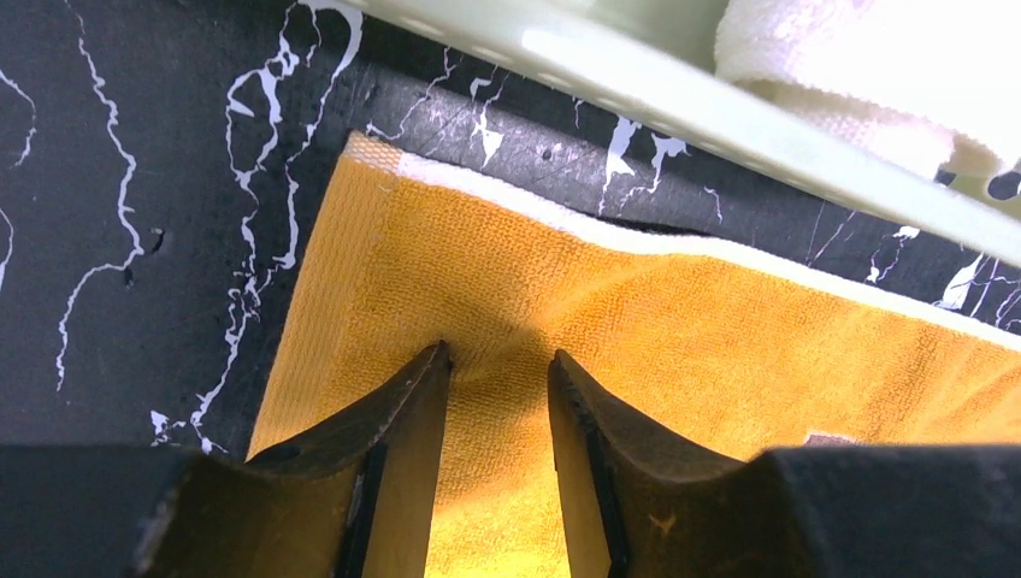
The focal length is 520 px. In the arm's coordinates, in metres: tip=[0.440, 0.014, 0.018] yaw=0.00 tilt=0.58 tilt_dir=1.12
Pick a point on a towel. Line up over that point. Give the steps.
Towel: at (767, 354)
Where the gripper would land: (492, 356)
Error right in the picture ~ 0.098 m
Error up in the picture ~ -0.013 m
Picture right, in the arm's axes = (cos(yaw), sin(yaw)) = (cos(0.00), sin(0.00)) = (1.000, 0.000)
Picture up, in the arm's axes = (-sin(yaw), cos(yaw)) = (0.000, 1.000)
Move = error right * picture right + error up * picture up = 0.098 * (1.000, 0.000) + (-0.013) * (0.000, 1.000) = (0.098, -0.013) m
Goal = tip + move = (0.440, 0.014) + (0.098, -0.013) = (0.538, 0.001) m
Length of the move = sqrt(0.098**2 + (-0.013)**2) = 0.099 m
Already lined up (within 0.02 m)? 0.099 >= 0.02, so no
